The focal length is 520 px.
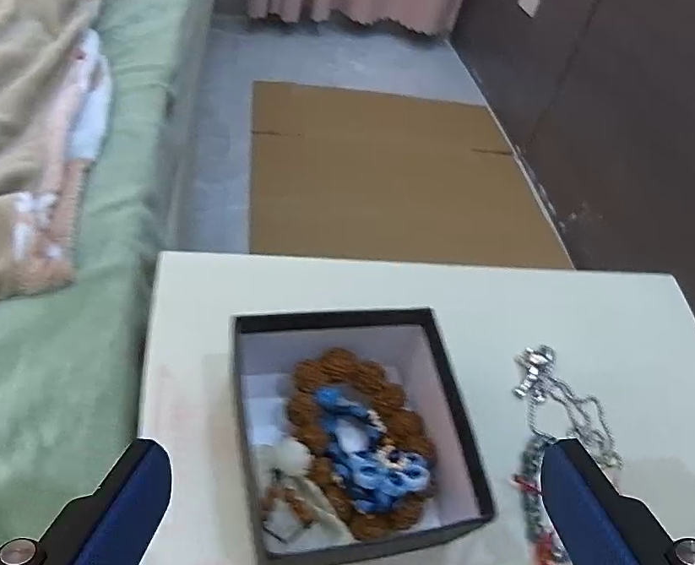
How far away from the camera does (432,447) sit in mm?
258

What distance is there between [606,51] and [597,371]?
89.3 cm

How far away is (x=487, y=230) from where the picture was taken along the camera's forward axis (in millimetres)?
1088

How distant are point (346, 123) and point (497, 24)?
60.3 cm

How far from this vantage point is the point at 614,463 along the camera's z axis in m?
0.30

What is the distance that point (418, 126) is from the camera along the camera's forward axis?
1.30m

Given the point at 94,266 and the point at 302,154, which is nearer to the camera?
the point at 94,266

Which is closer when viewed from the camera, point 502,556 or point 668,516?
point 502,556

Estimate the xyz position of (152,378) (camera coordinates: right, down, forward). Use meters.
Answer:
(-0.110, 0.053, 0.275)

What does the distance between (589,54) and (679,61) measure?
28.4 cm

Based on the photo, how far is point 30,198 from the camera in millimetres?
297

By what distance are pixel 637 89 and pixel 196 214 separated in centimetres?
89.8

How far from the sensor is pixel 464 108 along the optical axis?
140.7 cm

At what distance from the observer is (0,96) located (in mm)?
345

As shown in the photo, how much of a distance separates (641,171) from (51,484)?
3.309 ft

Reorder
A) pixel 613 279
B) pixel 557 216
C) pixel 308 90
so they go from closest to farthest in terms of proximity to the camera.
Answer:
pixel 613 279, pixel 557 216, pixel 308 90

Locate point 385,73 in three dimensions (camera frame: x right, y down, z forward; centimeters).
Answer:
(11.1, -62.3, 145.6)

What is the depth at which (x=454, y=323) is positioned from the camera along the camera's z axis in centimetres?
34.4

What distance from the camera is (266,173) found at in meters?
1.08

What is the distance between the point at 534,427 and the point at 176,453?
214 millimetres

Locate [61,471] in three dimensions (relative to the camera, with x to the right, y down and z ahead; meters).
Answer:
(-0.153, 0.099, 0.233)

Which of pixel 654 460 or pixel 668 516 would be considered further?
pixel 654 460

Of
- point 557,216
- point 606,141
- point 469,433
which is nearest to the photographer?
point 469,433
